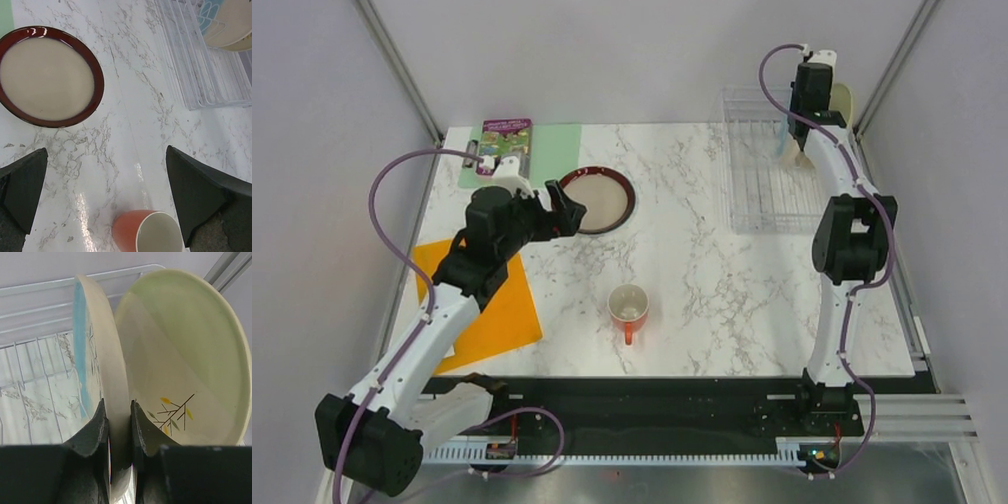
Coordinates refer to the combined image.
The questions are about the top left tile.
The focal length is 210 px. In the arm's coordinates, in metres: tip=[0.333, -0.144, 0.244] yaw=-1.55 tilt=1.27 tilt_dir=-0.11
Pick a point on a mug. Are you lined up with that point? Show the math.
Mug: at (147, 234)
Going straight down, the gripper lands at: (53, 181)
Offset right in the picture ≈ 0.160 m
Offset up in the picture ≈ -0.085 m
Picture right, in the arm's axes = (cos(yaw), sin(yaw)) = (cos(-1.55), sin(-1.55)) = (0.021, -1.000)
Picture up, in the arm's axes = (-sin(yaw), cos(yaw)) = (1.000, 0.021)
Move = offset right × picture right + offset up × picture up = 0.160 × (0.021, -1.000) + (-0.085) × (1.000, 0.021) = (-0.082, -0.162) m
Goal = tip + move = (0.333, -0.144) + (-0.082, -0.162) = (0.251, -0.306) m
Distance to move = √((-0.082)² + (-0.162)²) = 0.182 m
Lined up (within 0.02 m)? 0.182 ≥ 0.02, so no
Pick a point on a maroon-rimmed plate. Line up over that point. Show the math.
Maroon-rimmed plate: at (44, 76)
Going straight down, the gripper lands at: (53, 181)
Offset right in the picture ≈ -0.037 m
Offset up in the picture ≈ 0.183 m
Picture right, in the arm's axes = (cos(yaw), sin(yaw)) = (cos(-1.55), sin(-1.55)) = (0.021, -1.000)
Picture up, in the arm's axes = (-sin(yaw), cos(yaw)) = (1.000, 0.021)
Move = offset right × picture right + offset up × picture up = -0.037 × (0.021, -1.000) + 0.183 × (1.000, 0.021) = (0.182, 0.041) m
Goal = tip + move = (0.333, -0.144) + (0.182, 0.041) = (0.515, -0.103) m
Distance to move = √(0.182² + 0.041²) = 0.187 m
Lined up to begin with (within 0.02 m)? 0.187 ≥ 0.02, so no
